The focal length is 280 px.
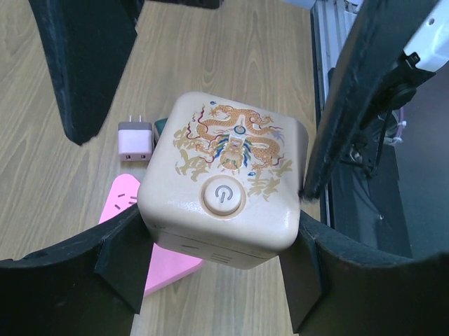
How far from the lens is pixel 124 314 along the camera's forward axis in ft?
0.332

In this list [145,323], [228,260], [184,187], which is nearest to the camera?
[184,187]

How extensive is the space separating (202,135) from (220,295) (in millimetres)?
262

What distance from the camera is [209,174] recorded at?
9.6cm

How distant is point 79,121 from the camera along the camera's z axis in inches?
4.09

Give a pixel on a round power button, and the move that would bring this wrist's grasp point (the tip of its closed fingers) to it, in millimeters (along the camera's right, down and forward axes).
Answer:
(223,197), offset (5, -8, -58)

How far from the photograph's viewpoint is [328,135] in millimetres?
82

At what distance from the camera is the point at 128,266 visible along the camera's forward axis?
0.344 feet

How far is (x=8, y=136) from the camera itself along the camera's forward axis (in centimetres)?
32.5

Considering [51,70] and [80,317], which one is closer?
[80,317]

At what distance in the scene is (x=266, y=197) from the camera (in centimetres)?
9.5

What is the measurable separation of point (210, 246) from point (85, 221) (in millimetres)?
257

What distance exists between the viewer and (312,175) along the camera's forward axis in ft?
0.294

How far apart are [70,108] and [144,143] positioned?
0.242 metres

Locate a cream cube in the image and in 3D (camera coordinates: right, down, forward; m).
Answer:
[224,161], at (-0.001, -0.004, 0.099)

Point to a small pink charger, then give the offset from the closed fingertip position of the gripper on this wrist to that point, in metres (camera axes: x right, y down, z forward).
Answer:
[134,140], offset (-0.106, -0.055, 0.185)

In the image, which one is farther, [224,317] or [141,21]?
[141,21]

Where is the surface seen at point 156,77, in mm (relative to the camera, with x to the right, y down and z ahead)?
(-105, -143, 414)

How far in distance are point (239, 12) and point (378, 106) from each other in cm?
31.8

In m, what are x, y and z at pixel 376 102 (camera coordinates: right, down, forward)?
(0.213, -0.099, 0.386)
